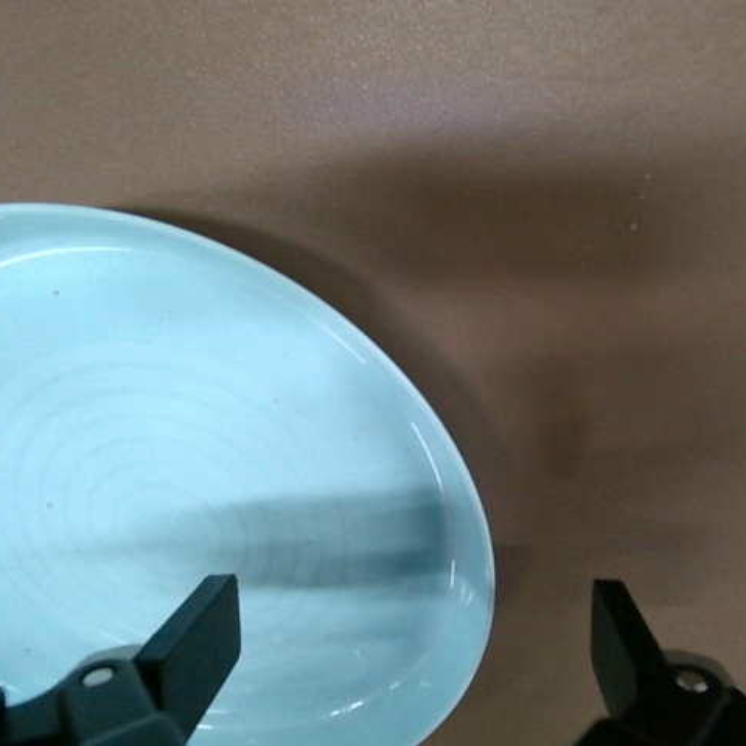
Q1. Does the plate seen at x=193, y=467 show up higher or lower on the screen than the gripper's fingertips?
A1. Higher.

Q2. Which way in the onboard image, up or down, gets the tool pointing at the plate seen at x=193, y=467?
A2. Up.

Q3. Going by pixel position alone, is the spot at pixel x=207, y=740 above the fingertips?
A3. No.

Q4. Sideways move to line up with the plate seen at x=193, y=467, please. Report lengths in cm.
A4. Left by 6.0 cm.

